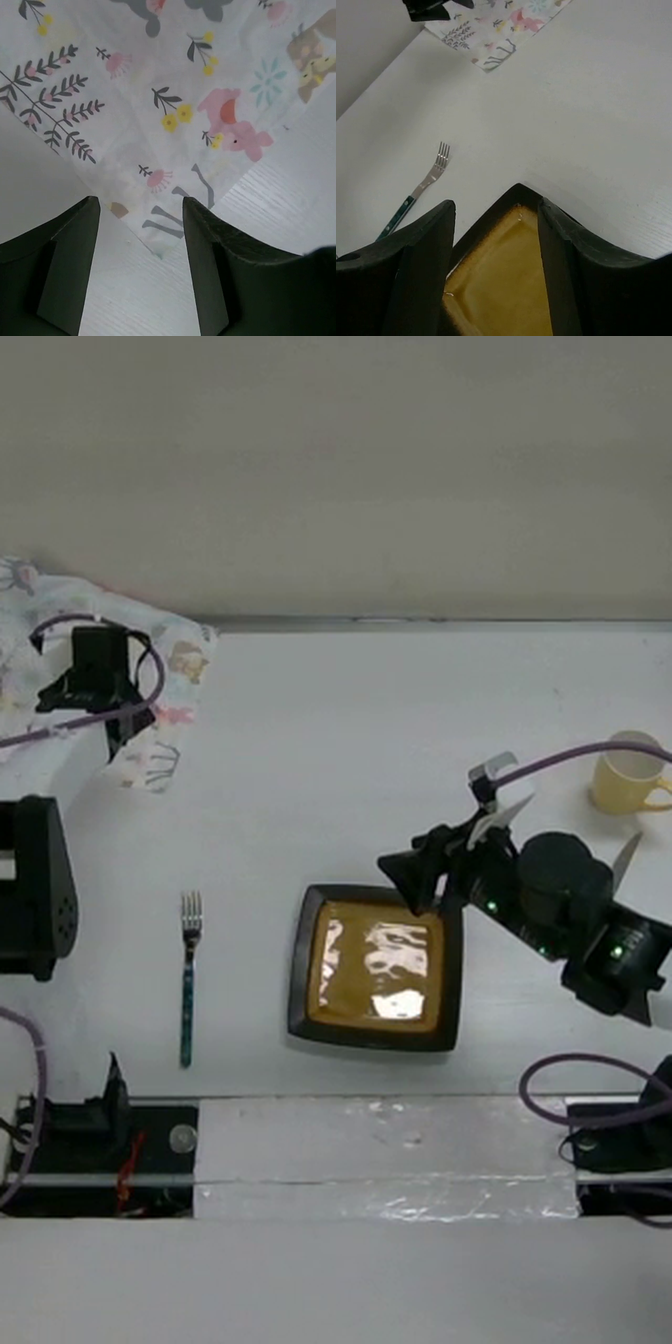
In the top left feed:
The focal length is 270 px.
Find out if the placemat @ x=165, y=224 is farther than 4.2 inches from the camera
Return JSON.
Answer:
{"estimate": true}
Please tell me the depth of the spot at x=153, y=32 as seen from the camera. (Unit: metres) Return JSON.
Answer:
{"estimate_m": 0.228}
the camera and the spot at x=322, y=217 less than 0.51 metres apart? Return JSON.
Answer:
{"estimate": true}
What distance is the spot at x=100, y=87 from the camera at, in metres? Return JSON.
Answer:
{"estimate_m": 0.222}
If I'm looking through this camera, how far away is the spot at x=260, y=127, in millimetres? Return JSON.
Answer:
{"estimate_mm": 249}
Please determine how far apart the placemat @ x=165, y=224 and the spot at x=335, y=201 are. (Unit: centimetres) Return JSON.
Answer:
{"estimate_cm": 16.3}
